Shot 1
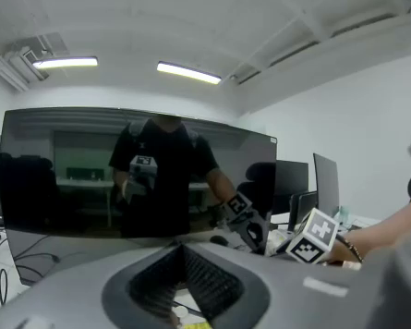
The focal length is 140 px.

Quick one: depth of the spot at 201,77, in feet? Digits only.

7.6

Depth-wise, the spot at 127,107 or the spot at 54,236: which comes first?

spot at 54,236

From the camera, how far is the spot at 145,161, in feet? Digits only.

0.7

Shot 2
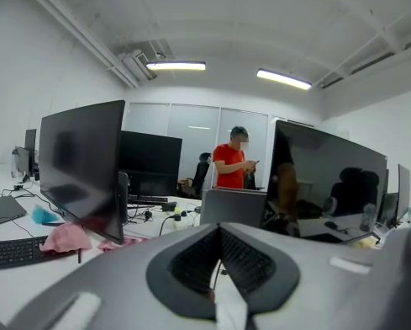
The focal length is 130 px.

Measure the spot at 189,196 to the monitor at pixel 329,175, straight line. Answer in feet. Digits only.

6.1

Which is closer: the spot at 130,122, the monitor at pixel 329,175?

monitor at pixel 329,175

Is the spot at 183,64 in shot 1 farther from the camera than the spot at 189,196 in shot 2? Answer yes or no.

yes

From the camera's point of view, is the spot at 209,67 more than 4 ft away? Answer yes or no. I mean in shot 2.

yes

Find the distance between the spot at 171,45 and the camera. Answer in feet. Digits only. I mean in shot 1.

7.4

